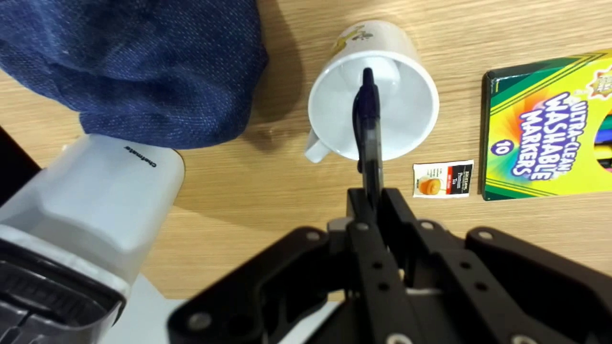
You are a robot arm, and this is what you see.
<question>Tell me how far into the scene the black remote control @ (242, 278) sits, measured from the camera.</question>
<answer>There isn't a black remote control in this view.</answer>
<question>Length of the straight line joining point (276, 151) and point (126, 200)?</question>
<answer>Estimated: 163 mm.</answer>
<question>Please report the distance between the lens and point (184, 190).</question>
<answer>The depth is 470 mm.</answer>
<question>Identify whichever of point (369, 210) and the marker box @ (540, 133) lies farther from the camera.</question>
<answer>Probably the marker box @ (540, 133).</answer>
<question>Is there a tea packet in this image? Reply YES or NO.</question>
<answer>YES</answer>
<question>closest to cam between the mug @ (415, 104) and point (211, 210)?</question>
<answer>Looks like the mug @ (415, 104).</answer>
